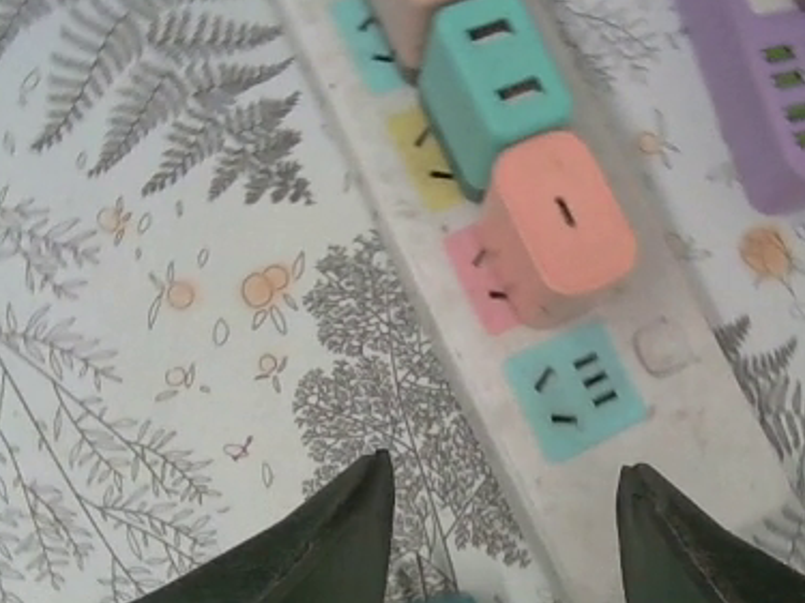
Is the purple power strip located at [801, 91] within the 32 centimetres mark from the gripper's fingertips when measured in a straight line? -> Yes.
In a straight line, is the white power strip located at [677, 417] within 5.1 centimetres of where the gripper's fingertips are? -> No.
